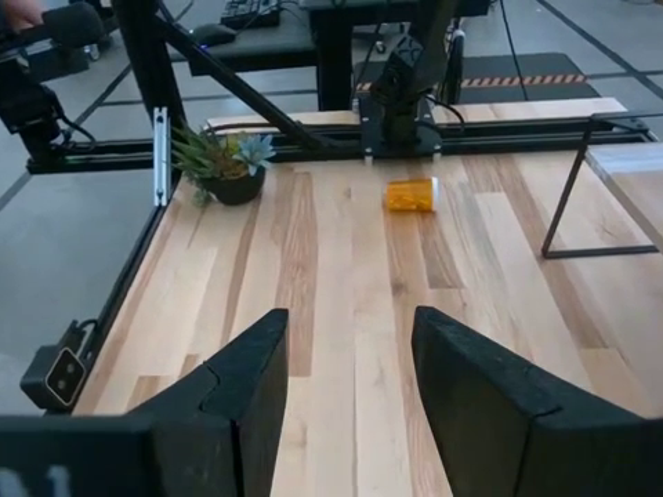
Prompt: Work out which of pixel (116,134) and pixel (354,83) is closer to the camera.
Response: That's pixel (354,83).

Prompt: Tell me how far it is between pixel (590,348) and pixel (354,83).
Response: Straight line: 79.5 cm.

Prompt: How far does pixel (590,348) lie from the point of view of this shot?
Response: It's about 45.4 cm away.

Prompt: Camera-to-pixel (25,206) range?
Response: Its depth is about 211.3 cm.

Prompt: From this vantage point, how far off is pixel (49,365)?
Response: Roughly 39.7 cm.

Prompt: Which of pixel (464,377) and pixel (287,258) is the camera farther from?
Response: Farther: pixel (287,258)

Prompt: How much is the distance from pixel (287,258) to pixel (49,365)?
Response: They're about 28.5 cm apart.

